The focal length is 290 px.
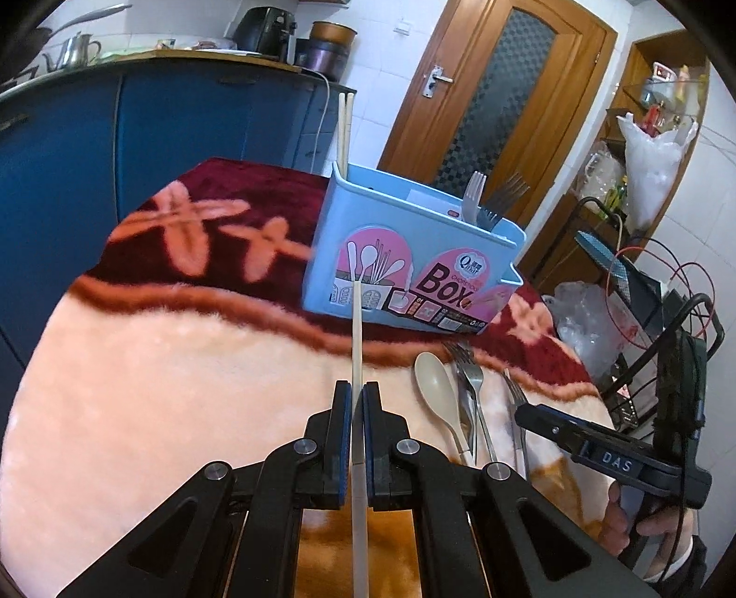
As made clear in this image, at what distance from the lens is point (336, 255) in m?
0.20

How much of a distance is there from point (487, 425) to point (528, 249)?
137.6 centimetres

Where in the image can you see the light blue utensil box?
[413, 257]

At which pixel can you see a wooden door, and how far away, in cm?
(497,88), 100.5 cm

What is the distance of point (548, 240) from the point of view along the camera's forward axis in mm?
1141

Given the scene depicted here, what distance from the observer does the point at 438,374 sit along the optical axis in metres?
0.20

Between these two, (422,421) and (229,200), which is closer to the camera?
(422,421)

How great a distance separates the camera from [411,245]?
192mm

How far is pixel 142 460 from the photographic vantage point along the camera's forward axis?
0.10m

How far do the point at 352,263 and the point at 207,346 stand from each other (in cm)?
11.1

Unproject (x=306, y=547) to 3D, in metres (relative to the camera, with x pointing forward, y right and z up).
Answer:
(0.098, -0.029, -0.118)

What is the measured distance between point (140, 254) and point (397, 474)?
258 mm

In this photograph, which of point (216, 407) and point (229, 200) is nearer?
point (216, 407)

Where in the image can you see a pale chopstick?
[357, 331]

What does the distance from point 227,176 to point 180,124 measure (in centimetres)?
37.0

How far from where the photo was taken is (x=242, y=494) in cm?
5.7

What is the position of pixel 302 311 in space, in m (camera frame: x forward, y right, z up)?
(0.216, -0.050, -0.009)

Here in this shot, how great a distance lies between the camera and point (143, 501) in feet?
0.26

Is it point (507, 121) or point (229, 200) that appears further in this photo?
point (507, 121)

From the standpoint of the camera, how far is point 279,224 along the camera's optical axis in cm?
29.7
